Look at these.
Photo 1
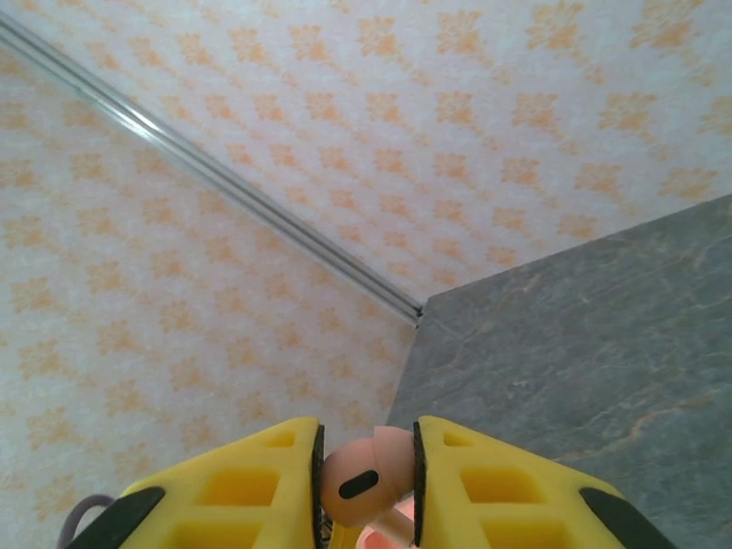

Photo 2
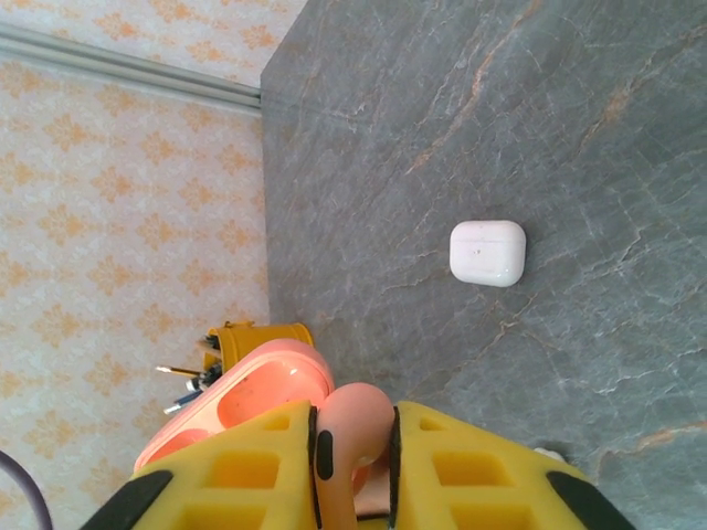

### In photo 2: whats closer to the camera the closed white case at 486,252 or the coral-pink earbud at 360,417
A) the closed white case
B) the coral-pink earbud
B) the coral-pink earbud

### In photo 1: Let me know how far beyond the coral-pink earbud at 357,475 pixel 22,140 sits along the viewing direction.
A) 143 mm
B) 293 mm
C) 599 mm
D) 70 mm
C) 599 mm

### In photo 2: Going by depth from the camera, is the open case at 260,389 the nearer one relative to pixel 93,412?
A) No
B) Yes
B) Yes

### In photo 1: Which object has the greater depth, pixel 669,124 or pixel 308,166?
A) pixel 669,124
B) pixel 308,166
B) pixel 308,166

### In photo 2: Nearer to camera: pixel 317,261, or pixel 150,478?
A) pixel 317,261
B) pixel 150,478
B) pixel 150,478

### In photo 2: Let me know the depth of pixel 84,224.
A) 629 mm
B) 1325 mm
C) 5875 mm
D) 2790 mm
A) 629 mm

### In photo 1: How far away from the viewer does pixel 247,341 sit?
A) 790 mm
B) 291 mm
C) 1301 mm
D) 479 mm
A) 790 mm

